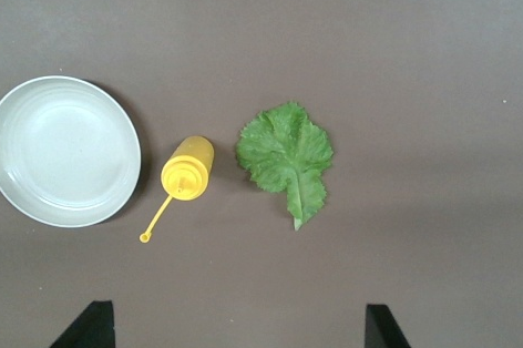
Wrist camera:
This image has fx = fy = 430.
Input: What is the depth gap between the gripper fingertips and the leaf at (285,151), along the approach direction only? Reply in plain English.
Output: For the fingertips to be even with the leaf at (285,151), the arm must advance 38.9 cm.
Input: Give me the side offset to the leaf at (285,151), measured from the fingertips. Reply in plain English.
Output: Relative to the jaws, the side-to-side position of the leaf at (285,151) is 3.1 cm to the right.
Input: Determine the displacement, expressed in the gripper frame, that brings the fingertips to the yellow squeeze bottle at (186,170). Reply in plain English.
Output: The hand-frame displacement from the fingertips to the yellow squeeze bottle at (186,170) is 7.2 cm to the left, 1.7 cm up and 27.1 cm forward.
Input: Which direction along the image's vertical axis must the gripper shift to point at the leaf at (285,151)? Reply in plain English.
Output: In the gripper's camera frame, the direction toward the leaf at (285,151) is up.
